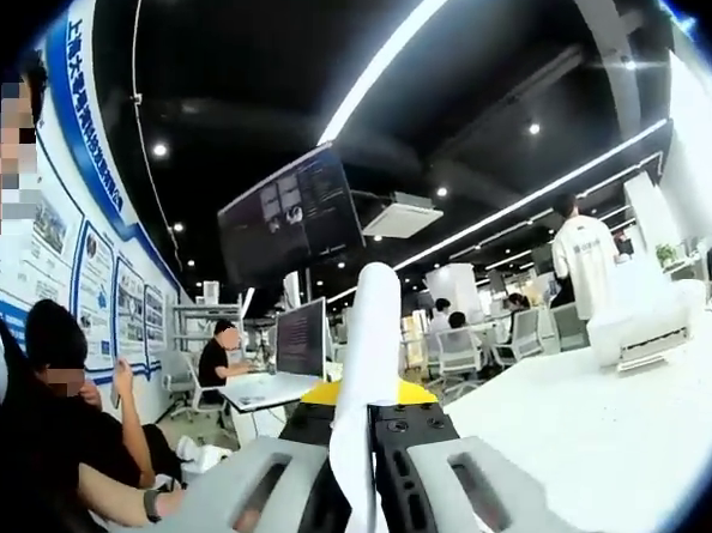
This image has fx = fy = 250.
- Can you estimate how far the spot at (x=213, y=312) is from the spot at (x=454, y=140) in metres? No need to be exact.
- The 3D distance between the spot at (x=454, y=140) and the spot at (x=213, y=312) comes to 5.1 m.
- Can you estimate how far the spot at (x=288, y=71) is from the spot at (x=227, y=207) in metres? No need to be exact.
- The 3D distance between the spot at (x=227, y=207) and the spot at (x=288, y=71) comes to 1.6 m.
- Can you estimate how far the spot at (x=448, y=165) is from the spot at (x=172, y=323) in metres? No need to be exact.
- The 3D distance between the spot at (x=172, y=323) and the spot at (x=448, y=165) comes to 5.3 m.
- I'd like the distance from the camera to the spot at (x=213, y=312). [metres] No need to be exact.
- The distance from the camera to the spot at (x=213, y=312) comes out to 4.5 m.
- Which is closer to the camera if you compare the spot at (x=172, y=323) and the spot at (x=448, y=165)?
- Of the spot at (x=448, y=165) and the spot at (x=172, y=323), the one nearer the lens is the spot at (x=448, y=165).
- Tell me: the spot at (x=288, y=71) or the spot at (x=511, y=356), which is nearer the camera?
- Depth-wise, of the spot at (x=288, y=71) and the spot at (x=511, y=356), the nearer is the spot at (x=288, y=71).
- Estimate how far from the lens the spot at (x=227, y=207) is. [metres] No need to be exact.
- From the lens, the spot at (x=227, y=207) is about 0.9 m away.
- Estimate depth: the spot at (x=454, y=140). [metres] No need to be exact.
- The spot at (x=454, y=140) has a depth from the camera of 2.5 m.
